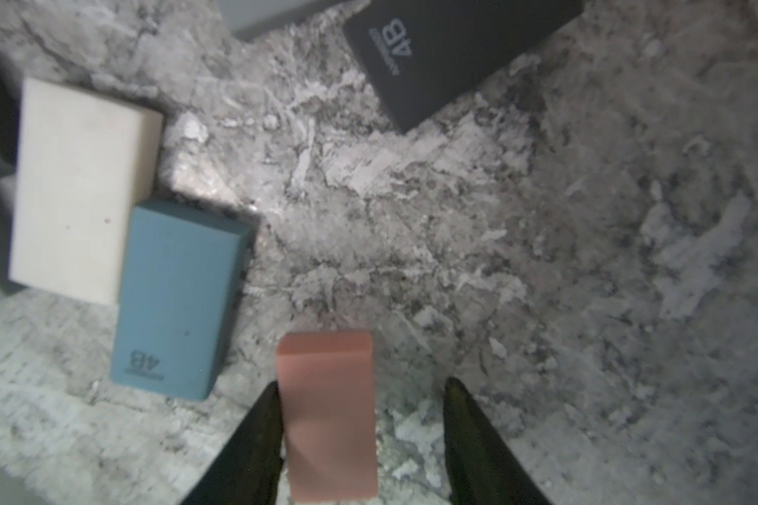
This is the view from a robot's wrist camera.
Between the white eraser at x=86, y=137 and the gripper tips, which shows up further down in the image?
The gripper tips

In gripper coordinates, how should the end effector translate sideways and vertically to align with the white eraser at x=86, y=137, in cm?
left: 6.2; up: 6.8

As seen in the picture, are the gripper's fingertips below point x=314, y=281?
Yes

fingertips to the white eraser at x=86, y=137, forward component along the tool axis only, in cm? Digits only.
1.0

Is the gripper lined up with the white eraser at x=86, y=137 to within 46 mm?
No

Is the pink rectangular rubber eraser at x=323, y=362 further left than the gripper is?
Yes

